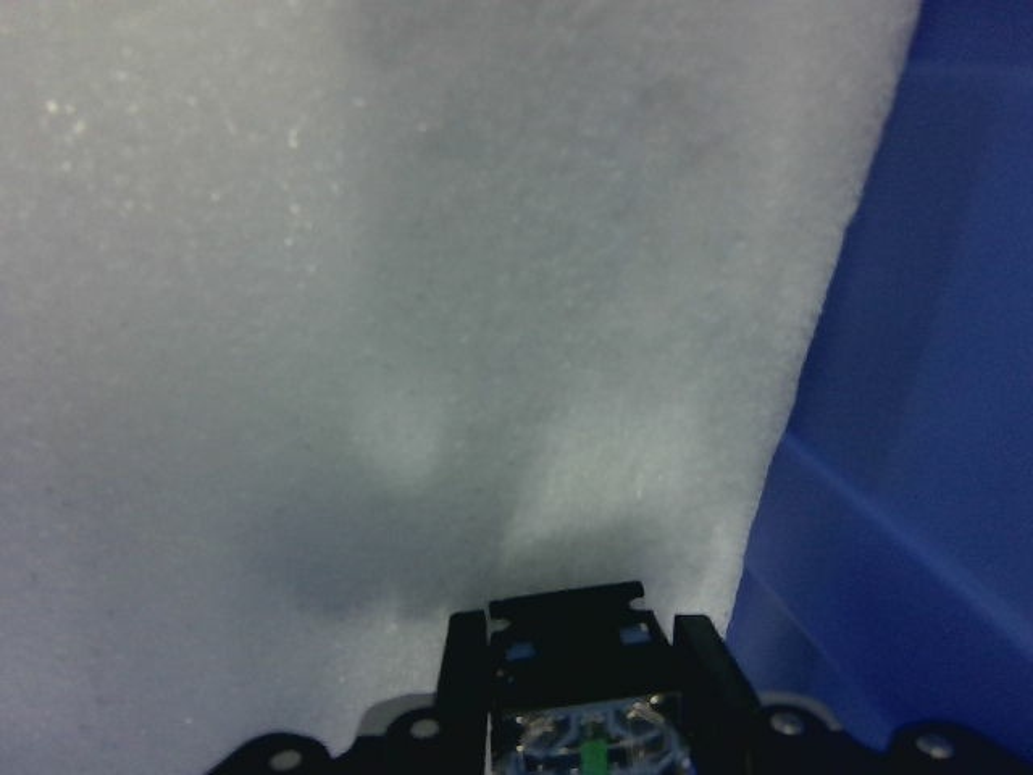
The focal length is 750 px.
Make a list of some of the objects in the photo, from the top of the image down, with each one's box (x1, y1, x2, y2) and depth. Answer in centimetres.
white foam sheet: [0, 0, 915, 773]; 13.4 cm
blue plastic bin: [730, 0, 1033, 759]; 14.6 cm

